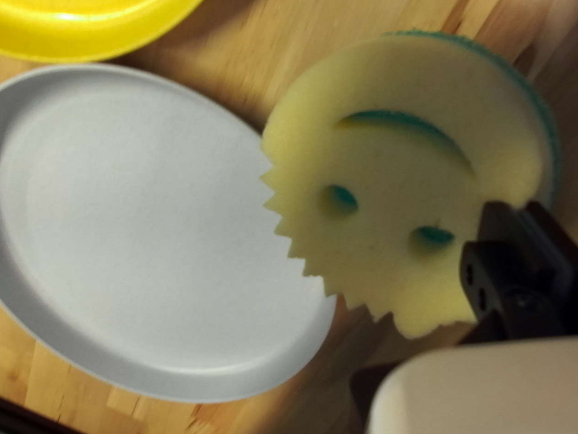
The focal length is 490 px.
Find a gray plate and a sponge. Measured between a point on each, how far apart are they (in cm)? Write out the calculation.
Gray plate: pixel (144, 231), depth ≈ 32.0 cm
Sponge: pixel (392, 197), depth ≈ 15.8 cm
Gap in the image plane ≈ 13.7 cm
Depth gap = 32.0 - 15.8 = 16.2 cm
Distance = sqrt(gap in the image plane^2 + depth gap^2) = sqrt(13.7^2 + 16.2^2) = 21.2 cm
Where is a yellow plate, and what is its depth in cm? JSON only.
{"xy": [62, 23], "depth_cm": 25.2}
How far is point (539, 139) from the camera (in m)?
0.139
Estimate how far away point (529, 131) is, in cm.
13.7
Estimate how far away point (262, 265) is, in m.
0.318
